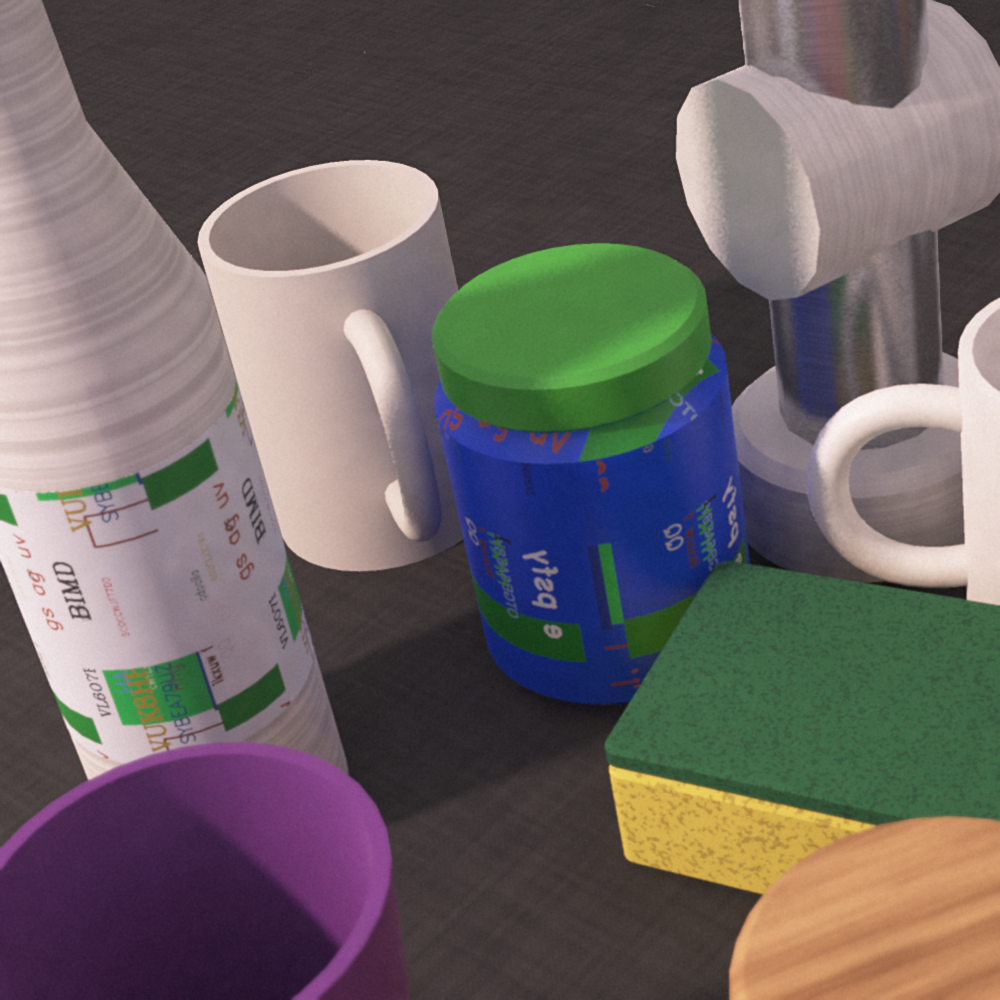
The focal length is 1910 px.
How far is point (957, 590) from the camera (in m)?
0.491
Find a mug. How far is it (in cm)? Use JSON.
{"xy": [327, 348], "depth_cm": 49.9}
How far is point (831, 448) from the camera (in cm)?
44.9
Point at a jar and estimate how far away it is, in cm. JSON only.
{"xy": [587, 460], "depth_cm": 42.8}
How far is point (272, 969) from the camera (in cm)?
35.4
